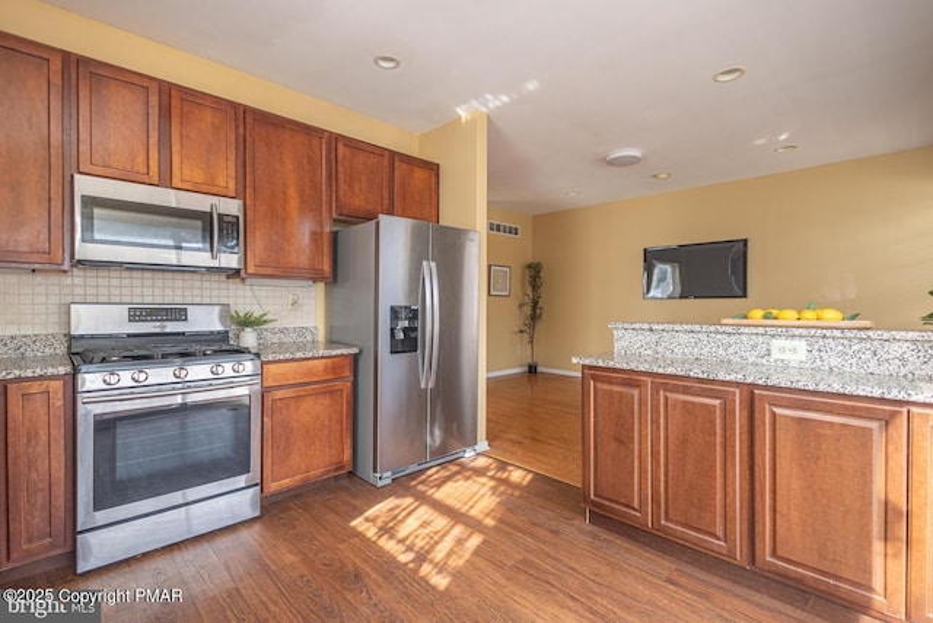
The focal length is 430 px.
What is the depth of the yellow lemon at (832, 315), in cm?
196.5
